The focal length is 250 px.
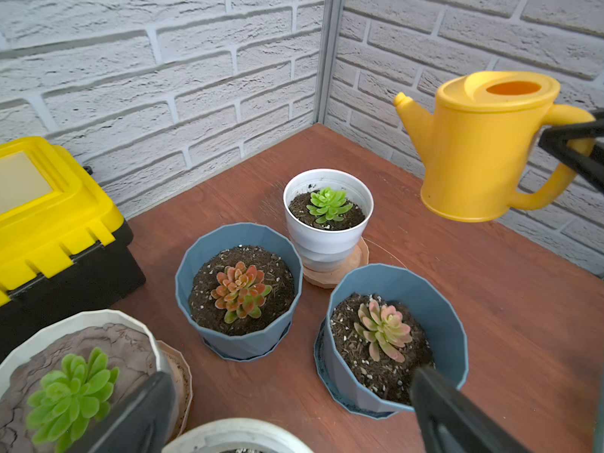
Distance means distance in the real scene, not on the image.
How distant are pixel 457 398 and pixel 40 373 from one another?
33.0cm

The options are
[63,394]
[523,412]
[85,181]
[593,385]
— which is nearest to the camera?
[63,394]

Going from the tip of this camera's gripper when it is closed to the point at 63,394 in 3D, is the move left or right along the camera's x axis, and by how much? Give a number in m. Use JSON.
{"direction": "left", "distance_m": 0.192}

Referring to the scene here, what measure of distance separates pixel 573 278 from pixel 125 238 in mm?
752

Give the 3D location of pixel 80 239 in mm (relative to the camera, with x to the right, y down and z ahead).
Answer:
(-243, 14, 271)

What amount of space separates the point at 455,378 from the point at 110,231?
39.4 cm

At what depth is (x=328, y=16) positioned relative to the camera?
632mm

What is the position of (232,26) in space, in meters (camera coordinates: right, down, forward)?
(-0.131, -0.351, 0.485)

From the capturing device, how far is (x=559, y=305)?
44.6 centimetres

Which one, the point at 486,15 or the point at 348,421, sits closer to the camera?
the point at 348,421

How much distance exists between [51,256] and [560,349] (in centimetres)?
69.0

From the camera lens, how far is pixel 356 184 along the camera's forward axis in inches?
15.78

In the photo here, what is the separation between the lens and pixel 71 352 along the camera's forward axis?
23.2 cm

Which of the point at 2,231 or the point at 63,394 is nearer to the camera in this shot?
the point at 63,394

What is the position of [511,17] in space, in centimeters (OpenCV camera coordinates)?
(34.8, -32.5, 44.4)

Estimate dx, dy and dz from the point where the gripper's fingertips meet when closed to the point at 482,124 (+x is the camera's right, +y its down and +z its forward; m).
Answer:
(0.132, -0.121, 0.094)

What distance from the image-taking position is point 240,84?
55.8cm

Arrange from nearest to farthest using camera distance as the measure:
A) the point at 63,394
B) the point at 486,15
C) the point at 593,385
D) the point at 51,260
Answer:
the point at 63,394, the point at 51,260, the point at 593,385, the point at 486,15

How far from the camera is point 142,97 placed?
426mm

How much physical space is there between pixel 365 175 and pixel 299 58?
32.3 cm

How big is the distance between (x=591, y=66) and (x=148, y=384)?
2.150 feet

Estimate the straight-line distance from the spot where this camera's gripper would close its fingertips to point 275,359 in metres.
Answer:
0.28

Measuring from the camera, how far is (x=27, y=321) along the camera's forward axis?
27.0cm

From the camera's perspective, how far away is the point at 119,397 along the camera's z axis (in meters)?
0.21

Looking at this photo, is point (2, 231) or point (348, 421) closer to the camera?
point (2, 231)

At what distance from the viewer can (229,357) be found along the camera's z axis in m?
0.32

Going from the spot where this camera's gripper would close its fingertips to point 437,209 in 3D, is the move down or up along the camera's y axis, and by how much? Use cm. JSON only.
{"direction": "up", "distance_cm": 6.7}
